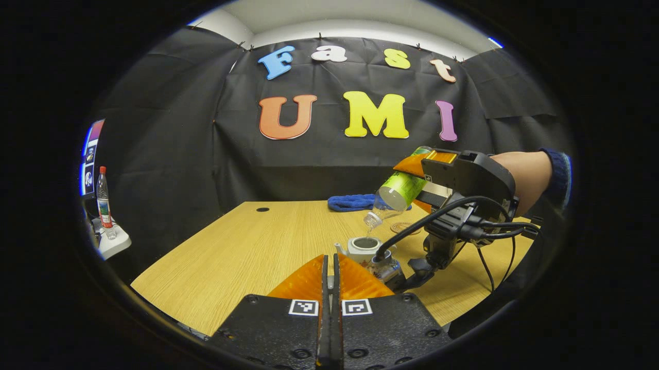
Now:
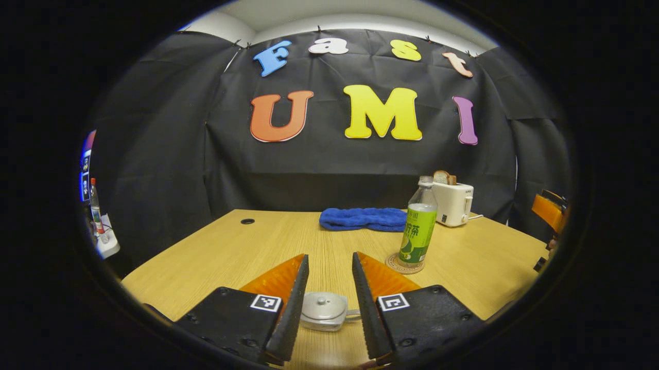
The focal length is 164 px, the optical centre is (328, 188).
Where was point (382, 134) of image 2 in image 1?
[375, 134]
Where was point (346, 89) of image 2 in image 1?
[345, 95]
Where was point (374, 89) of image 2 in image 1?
[369, 95]
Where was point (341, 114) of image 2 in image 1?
[341, 116]
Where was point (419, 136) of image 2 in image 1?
[406, 135]
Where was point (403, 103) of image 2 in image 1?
[393, 107]
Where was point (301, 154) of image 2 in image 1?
[307, 150]
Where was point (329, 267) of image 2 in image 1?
[349, 234]
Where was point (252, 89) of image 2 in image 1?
[259, 91]
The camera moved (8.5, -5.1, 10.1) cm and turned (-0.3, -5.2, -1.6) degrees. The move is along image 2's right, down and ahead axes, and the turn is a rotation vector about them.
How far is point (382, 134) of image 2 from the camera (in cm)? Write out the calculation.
Match in image 1: (375, 134)
Lens distortion: too large to triangulate
Depth by eye ~ 60.6 cm
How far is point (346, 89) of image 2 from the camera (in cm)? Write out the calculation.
Match in image 1: (345, 95)
Lens distortion: too large to triangulate
Depth by eye ~ 59.6 cm
